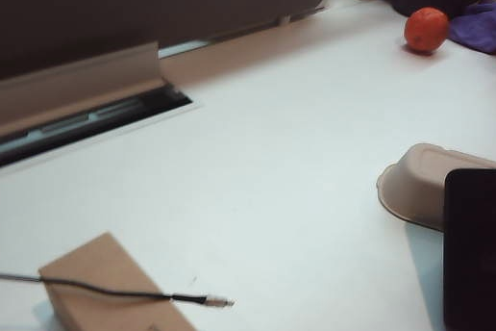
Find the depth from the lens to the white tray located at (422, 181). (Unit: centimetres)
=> 49.9 centimetres, roughly.
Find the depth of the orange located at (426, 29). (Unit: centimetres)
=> 80.4 centimetres, roughly.
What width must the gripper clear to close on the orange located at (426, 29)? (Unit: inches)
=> 3.1 inches wide.
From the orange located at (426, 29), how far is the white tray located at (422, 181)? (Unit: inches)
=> roughly 17.7 inches
